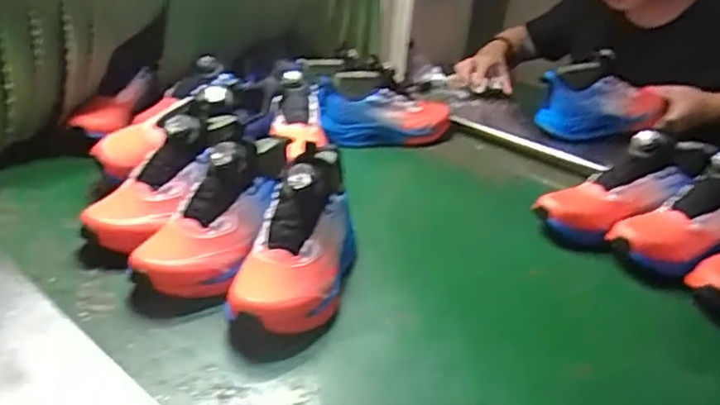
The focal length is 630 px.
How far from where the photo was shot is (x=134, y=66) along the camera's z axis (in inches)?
40.17

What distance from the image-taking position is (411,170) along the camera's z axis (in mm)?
1024

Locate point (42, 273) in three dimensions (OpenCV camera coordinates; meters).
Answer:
(-0.330, 0.073, 0.657)

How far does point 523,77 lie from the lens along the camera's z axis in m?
1.485

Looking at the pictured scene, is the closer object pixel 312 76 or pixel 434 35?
pixel 312 76

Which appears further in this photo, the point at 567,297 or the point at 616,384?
the point at 567,297

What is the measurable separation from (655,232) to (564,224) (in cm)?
10.7

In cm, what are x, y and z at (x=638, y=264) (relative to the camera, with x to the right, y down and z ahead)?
(33.4, 7.4, 76.0)

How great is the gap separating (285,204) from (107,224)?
19.9 cm

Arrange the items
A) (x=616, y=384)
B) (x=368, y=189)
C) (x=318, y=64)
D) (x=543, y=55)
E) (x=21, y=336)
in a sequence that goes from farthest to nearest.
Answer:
(x=543, y=55), (x=318, y=64), (x=368, y=189), (x=616, y=384), (x=21, y=336)

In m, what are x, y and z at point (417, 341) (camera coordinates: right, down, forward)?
(0.056, 0.136, 0.616)

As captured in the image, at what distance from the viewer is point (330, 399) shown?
1.765 feet

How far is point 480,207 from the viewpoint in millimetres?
851

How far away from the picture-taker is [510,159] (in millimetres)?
1088

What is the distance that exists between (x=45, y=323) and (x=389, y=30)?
917mm

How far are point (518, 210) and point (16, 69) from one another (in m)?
0.676

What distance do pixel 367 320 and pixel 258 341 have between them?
126 millimetres

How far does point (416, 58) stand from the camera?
1.336 meters

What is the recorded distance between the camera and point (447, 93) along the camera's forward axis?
130.2 centimetres

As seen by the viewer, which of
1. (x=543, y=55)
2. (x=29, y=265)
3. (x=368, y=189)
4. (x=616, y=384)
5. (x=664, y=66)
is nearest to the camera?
(x=616, y=384)

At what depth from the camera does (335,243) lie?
2.152ft

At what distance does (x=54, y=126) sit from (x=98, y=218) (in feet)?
0.897

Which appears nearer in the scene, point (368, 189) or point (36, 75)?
point (36, 75)
